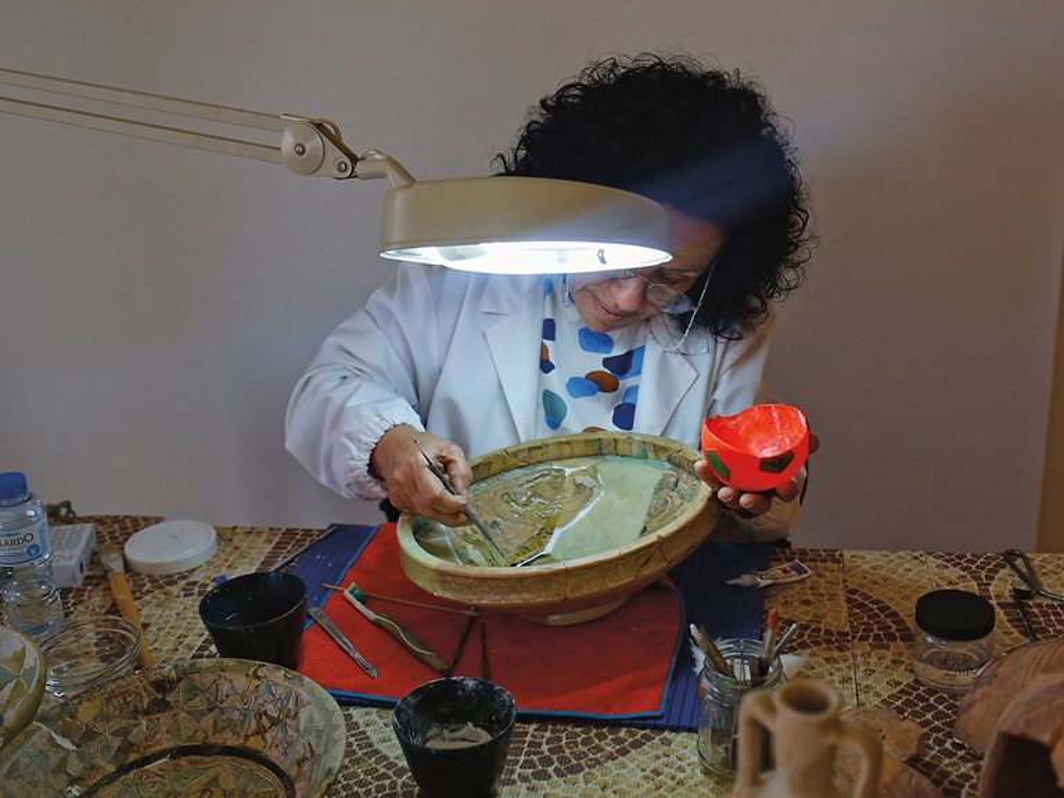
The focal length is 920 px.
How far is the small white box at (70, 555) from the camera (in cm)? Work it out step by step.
Edge pixels: (72, 523), (72, 588)
True size across the view ≈ 11.4 cm
Size in pixels = 588 - 523 = 65 px
Distance = focal length · true size / size in pixels = 920 · 11.4 / 65 = 161.4 cm
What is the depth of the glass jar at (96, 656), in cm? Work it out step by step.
Edge pixels: (38, 647), (141, 647)
True size across the view ≈ 14.5 cm
Size in pixels = 141 - 38 = 103 px
Distance = focal length · true size / size in pixels = 920 · 14.5 / 103 = 129.5 cm
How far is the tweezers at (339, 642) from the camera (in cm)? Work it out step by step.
Edge pixels: (309, 608), (378, 677)
True size across the view ≈ 14.9 cm
Size in pixels = √((378 - 309)² + (677 - 608)²) = 98 px
Distance = focal length · true size / size in pixels = 920 · 14.9 / 98 = 139.9 cm
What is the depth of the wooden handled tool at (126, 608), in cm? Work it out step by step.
Edge pixels: (109, 551), (144, 666)
True size across the view ≈ 18.8 cm
Size in pixels = √((144 - 109)² + (666 - 551)²) = 120 px
Distance = focal length · true size / size in pixels = 920 · 18.8 / 120 = 144.1 cm
